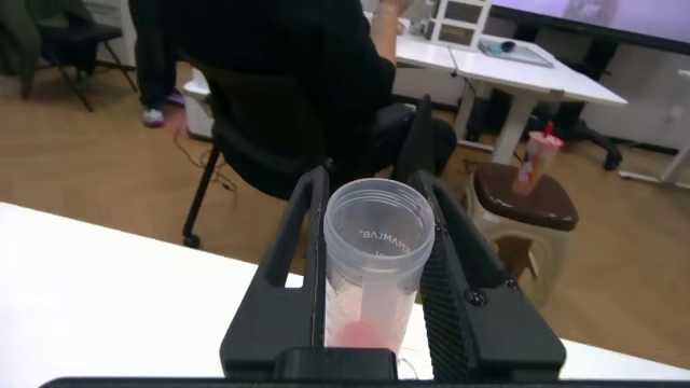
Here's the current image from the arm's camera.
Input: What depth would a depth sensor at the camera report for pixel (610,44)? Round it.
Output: 8ft
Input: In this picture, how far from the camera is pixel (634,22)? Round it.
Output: 7ft
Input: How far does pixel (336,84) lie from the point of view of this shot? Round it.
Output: 2ft
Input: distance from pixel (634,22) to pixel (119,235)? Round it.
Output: 10ft
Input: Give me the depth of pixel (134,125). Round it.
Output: 7ft
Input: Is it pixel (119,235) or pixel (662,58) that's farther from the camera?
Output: pixel (662,58)
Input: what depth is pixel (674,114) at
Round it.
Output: 9ft
